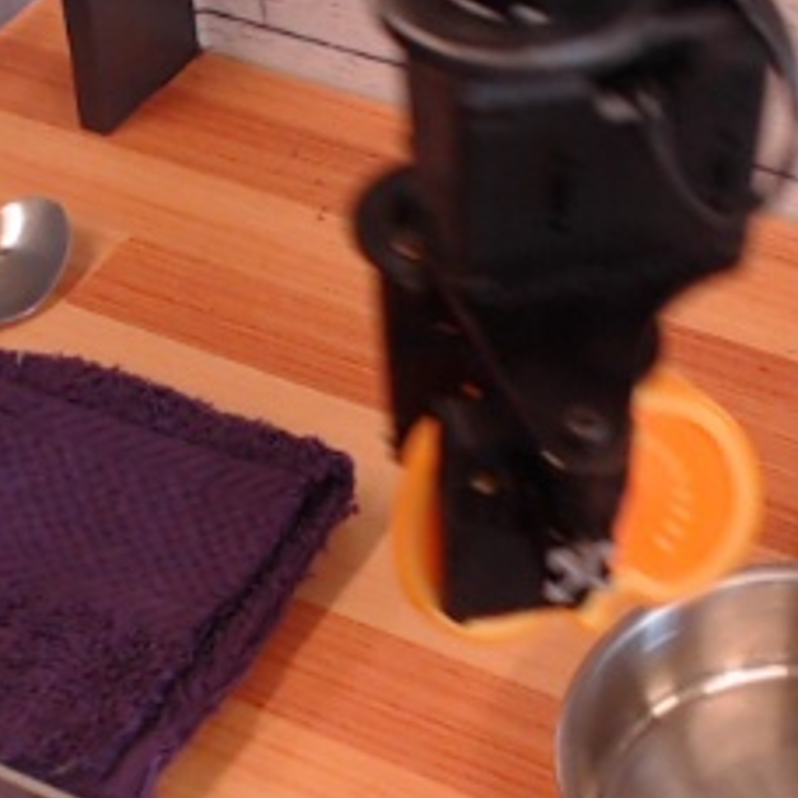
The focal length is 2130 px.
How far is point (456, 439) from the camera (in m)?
0.318
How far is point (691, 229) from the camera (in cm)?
32.0
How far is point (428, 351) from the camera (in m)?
0.371
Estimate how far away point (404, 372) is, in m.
0.373
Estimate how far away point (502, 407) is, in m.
0.319
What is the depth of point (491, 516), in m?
0.326
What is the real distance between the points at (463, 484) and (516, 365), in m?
0.025
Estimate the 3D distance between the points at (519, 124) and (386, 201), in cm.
6.0
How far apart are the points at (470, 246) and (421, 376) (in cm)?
6.6
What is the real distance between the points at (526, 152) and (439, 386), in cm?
8.3
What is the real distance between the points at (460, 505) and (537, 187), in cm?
5.1
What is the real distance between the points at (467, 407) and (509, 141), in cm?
4.2
